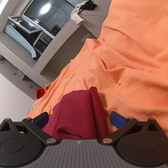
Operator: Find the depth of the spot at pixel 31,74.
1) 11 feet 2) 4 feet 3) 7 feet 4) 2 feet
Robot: 3
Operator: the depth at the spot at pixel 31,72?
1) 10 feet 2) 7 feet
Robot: 2
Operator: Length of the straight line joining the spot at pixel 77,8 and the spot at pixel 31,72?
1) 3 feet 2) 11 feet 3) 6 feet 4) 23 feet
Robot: 3
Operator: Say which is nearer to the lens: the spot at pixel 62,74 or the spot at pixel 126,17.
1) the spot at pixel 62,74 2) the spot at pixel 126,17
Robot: 2
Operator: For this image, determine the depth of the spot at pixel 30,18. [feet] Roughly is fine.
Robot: 6 feet
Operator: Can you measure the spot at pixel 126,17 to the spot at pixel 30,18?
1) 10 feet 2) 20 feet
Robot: 1
